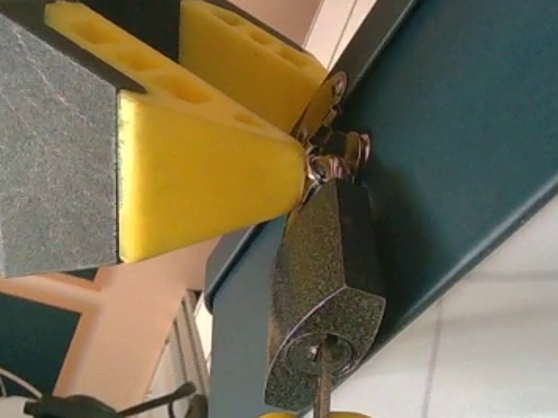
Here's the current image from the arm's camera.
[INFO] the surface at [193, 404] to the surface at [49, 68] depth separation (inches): 18
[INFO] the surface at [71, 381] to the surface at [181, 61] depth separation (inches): 24
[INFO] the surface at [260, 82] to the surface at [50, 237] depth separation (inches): 2
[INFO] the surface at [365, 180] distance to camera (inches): 5
